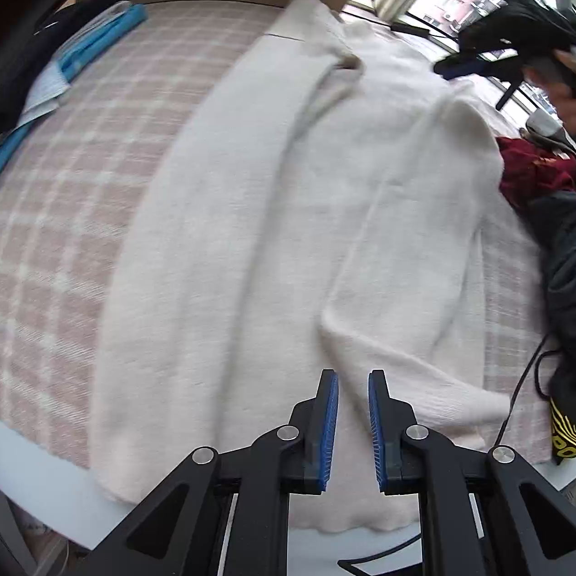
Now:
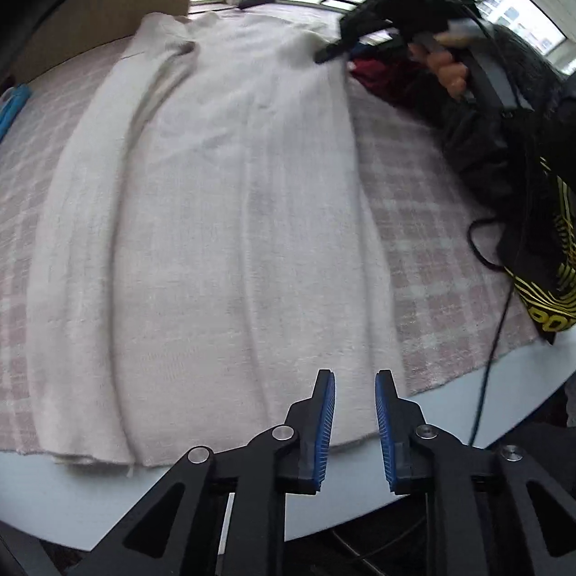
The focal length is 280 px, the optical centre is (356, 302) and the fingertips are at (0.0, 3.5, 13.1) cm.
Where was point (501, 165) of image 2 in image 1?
out of view
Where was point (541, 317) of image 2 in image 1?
[560, 445]
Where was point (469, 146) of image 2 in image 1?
[567, 290]
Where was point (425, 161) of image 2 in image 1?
[527, 285]
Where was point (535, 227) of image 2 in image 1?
out of view
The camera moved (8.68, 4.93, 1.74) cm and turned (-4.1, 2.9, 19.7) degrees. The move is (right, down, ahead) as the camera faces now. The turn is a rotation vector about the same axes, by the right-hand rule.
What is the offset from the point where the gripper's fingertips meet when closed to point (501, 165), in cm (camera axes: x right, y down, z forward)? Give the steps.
Same point in image 1: out of view, so can't triangulate
Estimated depth ≈ 23.8 cm
Right of the camera ≈ 15.0 cm
Down from the camera ≈ -14.3 cm
Offset = (right, down, depth) - fingertips = (15.0, -14.3, 23.8) - (0.0, 3.5, 13.1) = (15.0, -17.8, 10.7) cm
If I closed now, would that point be between the fingertips? no
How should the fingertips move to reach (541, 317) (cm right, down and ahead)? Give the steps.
Same point in image 1: (560, 445)
Lens distortion: too large to triangulate
Estimated depth ≈ 25.5 cm
Right of the camera ≈ 20.0 cm
Down from the camera ≈ 1.6 cm
Offset = (right, down, depth) - fingertips = (20.0, 1.6, 25.5) - (0.0, 3.5, 13.1) = (20.0, -1.9, 12.4) cm
If I closed now, would that point be between the fingertips? no
